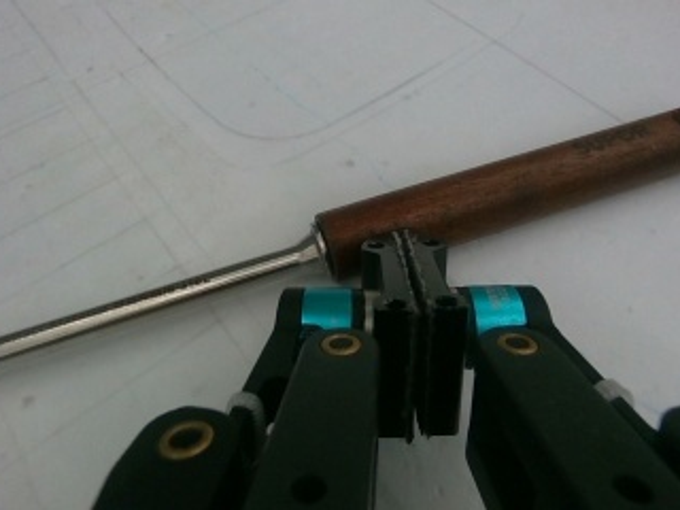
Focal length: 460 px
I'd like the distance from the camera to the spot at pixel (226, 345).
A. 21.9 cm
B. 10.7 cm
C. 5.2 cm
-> B. 10.7 cm
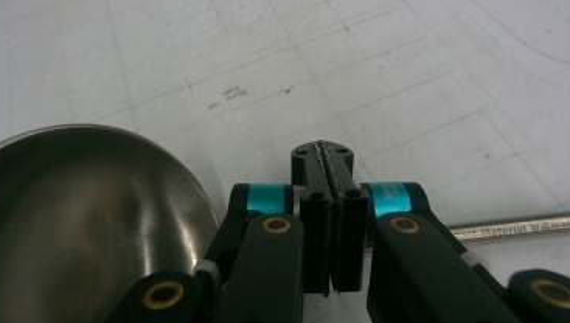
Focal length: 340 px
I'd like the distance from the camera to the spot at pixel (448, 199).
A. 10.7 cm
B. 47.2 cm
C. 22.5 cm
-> A. 10.7 cm
